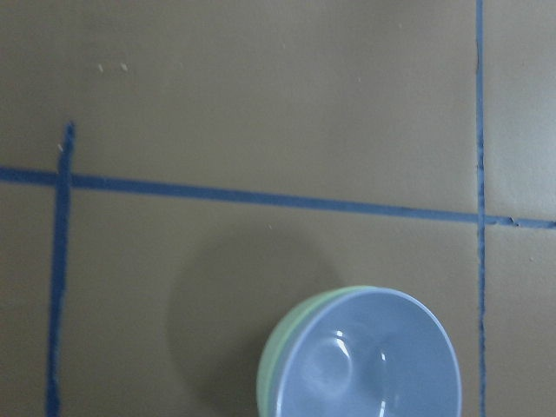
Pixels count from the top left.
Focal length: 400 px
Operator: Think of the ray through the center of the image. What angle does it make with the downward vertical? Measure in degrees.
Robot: 23 degrees
